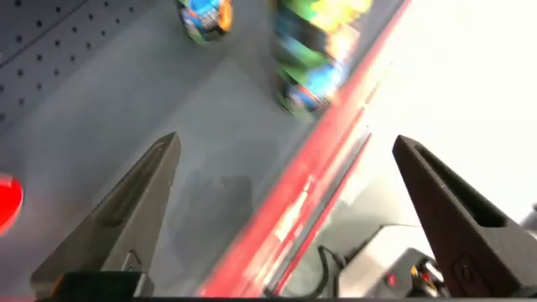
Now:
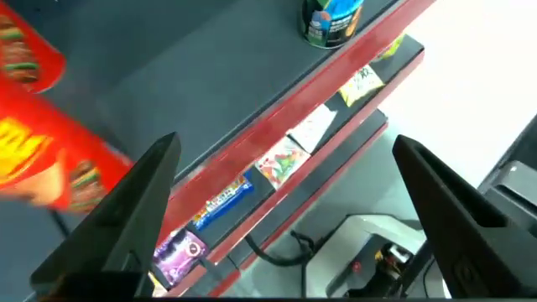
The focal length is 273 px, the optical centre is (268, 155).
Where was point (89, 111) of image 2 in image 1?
hidden
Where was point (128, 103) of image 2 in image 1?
hidden
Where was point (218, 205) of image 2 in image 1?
hidden
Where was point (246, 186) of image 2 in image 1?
hidden
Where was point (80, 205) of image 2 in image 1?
out of view
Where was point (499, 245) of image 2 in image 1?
on the gripper
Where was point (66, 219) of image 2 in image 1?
out of view
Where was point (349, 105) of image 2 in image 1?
hidden
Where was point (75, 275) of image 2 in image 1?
on the gripper
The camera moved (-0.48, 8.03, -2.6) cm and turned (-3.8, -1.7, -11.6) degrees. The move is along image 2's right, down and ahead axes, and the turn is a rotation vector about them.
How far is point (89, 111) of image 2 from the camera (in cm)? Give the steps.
In image 1: hidden, so can't triangulate
Depth ~ 28.5 cm
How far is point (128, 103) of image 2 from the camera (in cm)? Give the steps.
In image 1: hidden, so can't triangulate
Depth ~ 28.5 cm
